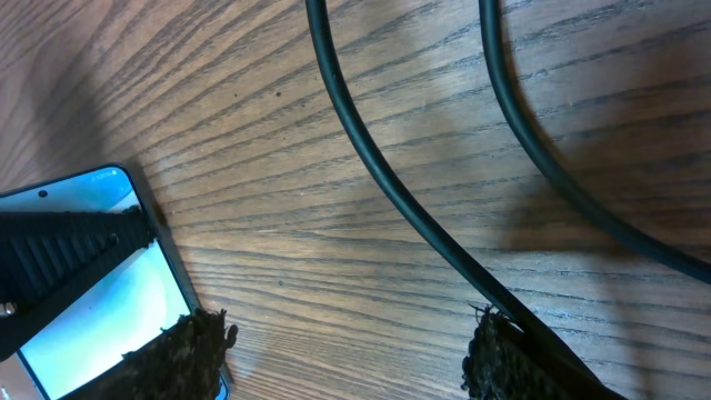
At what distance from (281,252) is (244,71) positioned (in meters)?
0.079

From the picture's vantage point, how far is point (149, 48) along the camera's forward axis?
0.163m

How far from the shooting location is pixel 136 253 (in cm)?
19.7

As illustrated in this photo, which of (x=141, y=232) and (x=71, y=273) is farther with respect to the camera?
(x=141, y=232)

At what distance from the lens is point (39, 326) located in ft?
0.518

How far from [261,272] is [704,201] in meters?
0.163

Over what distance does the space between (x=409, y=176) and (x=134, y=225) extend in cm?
15.2

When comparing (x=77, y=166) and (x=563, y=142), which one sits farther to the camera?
(x=77, y=166)

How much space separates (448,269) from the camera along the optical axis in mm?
126

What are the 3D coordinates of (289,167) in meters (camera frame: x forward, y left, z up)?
(0.146, 0.025, 0.013)

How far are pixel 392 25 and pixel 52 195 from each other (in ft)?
0.572

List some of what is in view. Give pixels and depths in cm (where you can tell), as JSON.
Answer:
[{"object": "ridged black bar", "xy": [67, 250], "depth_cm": 16.6}, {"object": "black cable", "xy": [376, 167]}]

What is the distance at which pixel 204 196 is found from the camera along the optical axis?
0.179 m

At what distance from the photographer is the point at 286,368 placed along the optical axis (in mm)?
195

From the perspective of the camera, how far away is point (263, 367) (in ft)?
0.675

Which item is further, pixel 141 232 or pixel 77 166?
pixel 77 166

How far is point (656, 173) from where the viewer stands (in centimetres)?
8.8

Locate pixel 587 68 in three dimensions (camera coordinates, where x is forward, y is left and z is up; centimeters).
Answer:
(8.8, -5.8, 3.2)
